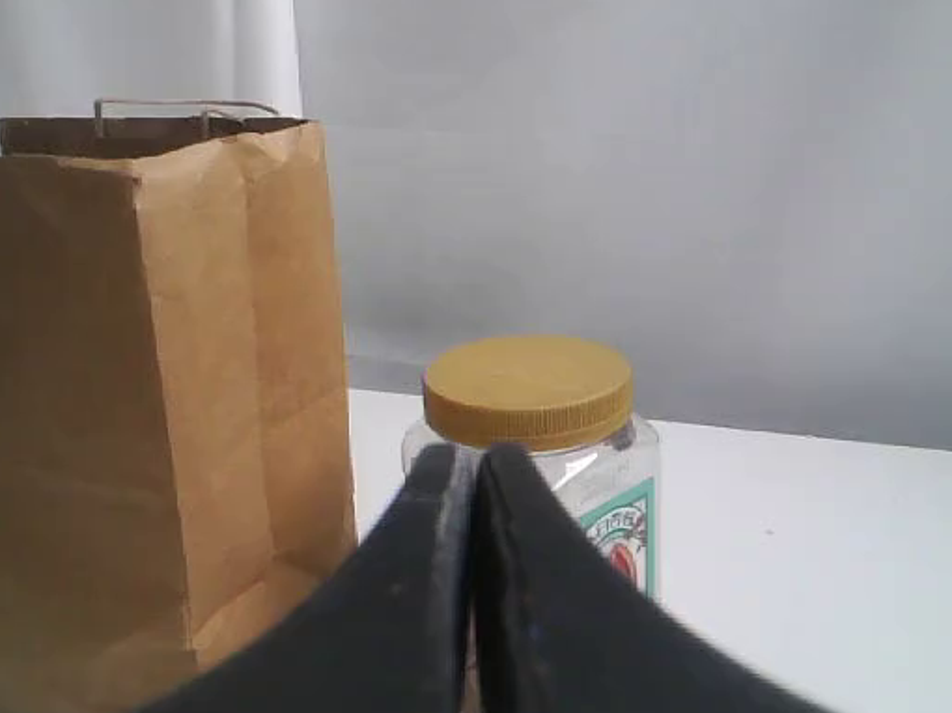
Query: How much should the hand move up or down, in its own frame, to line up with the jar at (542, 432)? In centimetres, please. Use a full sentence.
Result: In the gripper frame, the vertical correction needed to align with the jar at (542, 432) is 10.2 cm down.
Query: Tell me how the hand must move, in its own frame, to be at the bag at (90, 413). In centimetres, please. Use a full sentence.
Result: The hand-frame displacement from the fingertips to the bag at (90, 413) is 14.1 cm left, 9.1 cm down and 21.9 cm forward.
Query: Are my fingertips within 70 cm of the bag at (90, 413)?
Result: Yep
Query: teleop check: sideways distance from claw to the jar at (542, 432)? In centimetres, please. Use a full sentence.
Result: I need to move sideways to line up with the jar at (542, 432), and the move is 3.4 cm right.
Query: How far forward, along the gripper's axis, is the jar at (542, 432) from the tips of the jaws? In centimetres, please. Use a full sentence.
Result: Projected onto the approach axis, the distance from the fingertips to the jar at (542, 432) comes to 22.1 cm.
